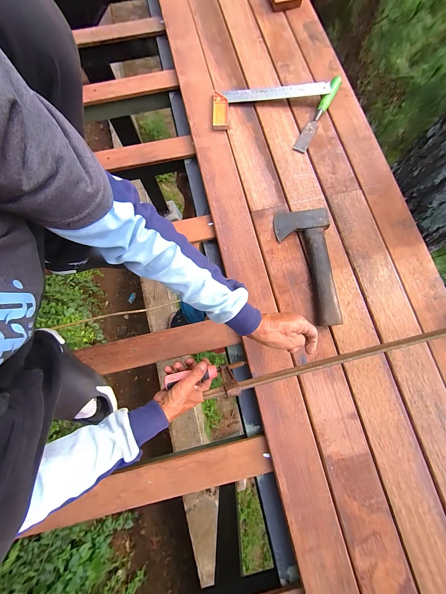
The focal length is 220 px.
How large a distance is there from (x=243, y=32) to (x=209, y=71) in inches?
6.72

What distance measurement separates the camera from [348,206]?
0.516 meters

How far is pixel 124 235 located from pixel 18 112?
114 mm

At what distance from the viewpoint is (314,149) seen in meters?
0.555

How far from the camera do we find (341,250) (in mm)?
490

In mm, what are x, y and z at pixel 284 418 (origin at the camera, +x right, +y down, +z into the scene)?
(117, 232, 415)

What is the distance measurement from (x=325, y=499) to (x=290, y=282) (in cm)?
40.0

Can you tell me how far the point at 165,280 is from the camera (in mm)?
290

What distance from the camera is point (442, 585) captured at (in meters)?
0.354

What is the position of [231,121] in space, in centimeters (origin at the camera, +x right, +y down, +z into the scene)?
(2.1, -45.9, 57.0)

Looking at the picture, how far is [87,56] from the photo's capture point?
2.377 feet

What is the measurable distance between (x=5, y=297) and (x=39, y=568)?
7.816 feet

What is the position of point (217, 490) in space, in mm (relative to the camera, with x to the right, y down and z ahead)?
(-56, 1855, 2083)

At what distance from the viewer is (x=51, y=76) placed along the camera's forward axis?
0.602ft

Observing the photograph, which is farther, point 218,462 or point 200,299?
point 218,462

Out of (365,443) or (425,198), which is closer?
(365,443)

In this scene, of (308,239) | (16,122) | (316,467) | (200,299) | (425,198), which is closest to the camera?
(16,122)

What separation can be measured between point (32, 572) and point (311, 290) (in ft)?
7.887

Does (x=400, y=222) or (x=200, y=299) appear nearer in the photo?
(x=200, y=299)

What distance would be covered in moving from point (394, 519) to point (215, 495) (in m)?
2.287

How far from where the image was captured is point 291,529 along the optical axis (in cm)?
37.5

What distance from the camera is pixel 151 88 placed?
2.099ft

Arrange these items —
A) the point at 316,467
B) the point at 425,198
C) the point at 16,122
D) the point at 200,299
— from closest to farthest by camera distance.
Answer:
the point at 16,122, the point at 200,299, the point at 316,467, the point at 425,198
